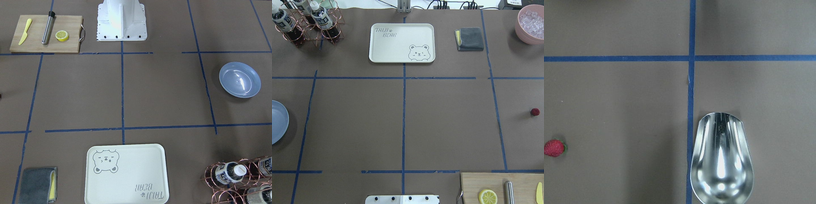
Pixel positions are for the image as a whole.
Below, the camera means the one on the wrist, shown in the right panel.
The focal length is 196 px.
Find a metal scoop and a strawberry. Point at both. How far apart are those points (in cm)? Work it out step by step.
Metal scoop: at (721, 159), depth ≈ 31.7 cm
Strawberry: at (554, 147), depth ≈ 34.5 cm
Gap in the image plane ≈ 28.8 cm
Depth gap = 34.5 − 31.7 = 2.8 cm
Total distance = √(gap in the image plane² + depth gap²) = √(28.8² + 2.8²) = 28.9 cm
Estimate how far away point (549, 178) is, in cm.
37.4
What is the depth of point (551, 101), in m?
0.370
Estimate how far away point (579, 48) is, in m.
0.362
